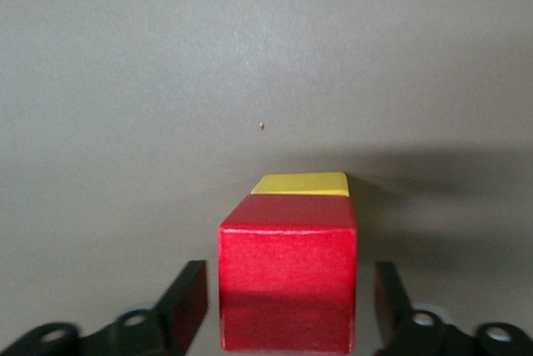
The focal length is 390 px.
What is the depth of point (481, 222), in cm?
23.1
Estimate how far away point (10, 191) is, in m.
0.239
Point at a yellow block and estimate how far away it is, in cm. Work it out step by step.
Pixel: (301, 183)
Opposite edges: (259, 181), (348, 184)
Apparent size = √((348 - 259)² + (184 - 181)²) = 89 px
Real size ≈ 4.9 cm
Distance = focal length × real size / apparent size = 390 × 4.9 / 89 = 21.5 cm
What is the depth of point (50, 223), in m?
0.240
